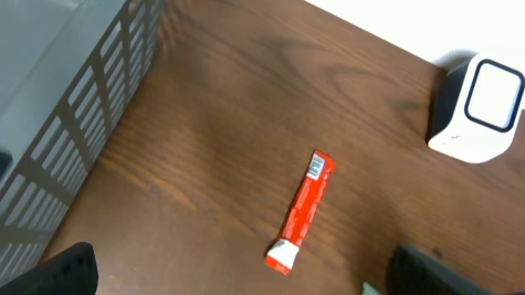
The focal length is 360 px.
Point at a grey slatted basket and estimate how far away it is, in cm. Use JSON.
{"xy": [21, 14], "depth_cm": 42.3}
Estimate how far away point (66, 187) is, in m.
0.292
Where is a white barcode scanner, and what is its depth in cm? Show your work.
Pixel: (481, 92)
Edges: (460, 159), (494, 60)
Size in pixels = √((494 − 460)² + (159 − 60)²) = 105 px
Actual size ≈ 13.8 cm
Depth = focal length × actual size ÷ size in pixels = 360 × 13.8 ÷ 105 = 47.3 cm
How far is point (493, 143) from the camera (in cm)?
45.8
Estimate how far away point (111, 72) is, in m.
0.258
